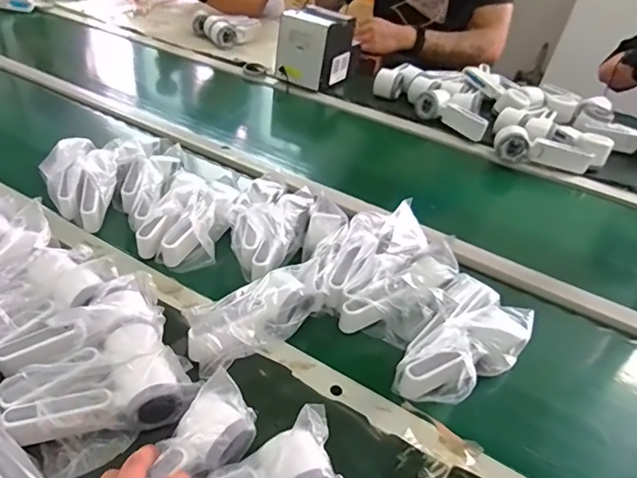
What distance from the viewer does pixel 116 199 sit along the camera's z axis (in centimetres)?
77.5

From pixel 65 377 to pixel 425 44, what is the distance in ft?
3.93

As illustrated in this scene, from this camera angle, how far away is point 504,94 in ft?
3.99

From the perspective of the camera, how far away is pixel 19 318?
1.739 feet

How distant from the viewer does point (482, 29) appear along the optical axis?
1.43 m

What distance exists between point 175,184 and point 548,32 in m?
2.28

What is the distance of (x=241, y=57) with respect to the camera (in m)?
1.35

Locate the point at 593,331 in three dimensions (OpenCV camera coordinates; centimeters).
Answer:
(35.6, 12.5, 72.5)

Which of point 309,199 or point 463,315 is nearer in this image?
point 463,315

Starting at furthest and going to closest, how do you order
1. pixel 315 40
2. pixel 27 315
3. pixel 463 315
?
pixel 315 40
pixel 463 315
pixel 27 315

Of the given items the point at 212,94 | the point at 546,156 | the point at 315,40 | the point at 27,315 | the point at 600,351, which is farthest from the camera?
the point at 212,94

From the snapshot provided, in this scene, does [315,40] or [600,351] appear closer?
[600,351]

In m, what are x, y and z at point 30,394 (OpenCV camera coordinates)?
(-0.282, 0.152, 0.461)

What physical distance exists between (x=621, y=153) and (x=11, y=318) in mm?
1165

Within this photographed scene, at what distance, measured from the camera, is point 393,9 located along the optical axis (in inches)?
62.50

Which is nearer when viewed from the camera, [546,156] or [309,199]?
[309,199]

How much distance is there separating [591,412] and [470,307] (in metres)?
0.18

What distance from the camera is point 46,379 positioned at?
1.565 feet

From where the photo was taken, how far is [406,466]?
50.9 cm

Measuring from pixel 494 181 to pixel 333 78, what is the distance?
0.43 meters

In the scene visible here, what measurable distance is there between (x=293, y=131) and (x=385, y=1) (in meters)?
0.56

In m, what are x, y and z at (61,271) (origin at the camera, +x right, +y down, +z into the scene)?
(-0.306, 0.038, 0.576)

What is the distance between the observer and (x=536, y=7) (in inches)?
100.37
